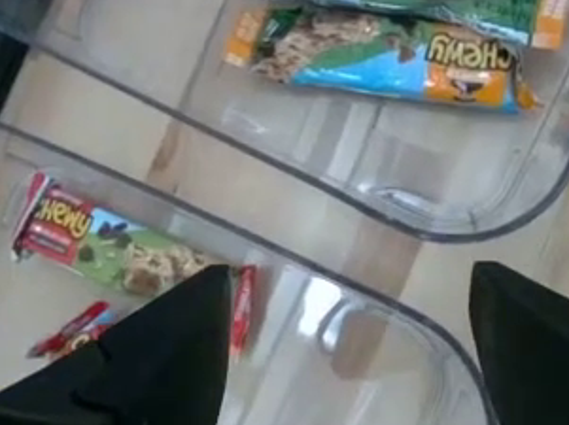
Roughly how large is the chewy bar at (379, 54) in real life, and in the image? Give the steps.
Actual size ≈ 12.3 cm
Edge pixels: (231, 35), (520, 73)
Apparent size = √((520 − 231)² + (73 − 35)²) = 291 px
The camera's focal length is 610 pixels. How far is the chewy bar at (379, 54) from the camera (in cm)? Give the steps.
Distance from the camera = focal length × actual size / apparent size = 610 × 12.3 / 291 = 25.8 cm
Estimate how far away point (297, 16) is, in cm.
26.5
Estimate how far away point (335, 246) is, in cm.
26.5
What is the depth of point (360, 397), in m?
0.252
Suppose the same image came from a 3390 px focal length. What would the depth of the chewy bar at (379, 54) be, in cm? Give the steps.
Distance from the camera = focal length × actual size / apparent size = 3390 × 12.3 / 291 = 143.3 cm
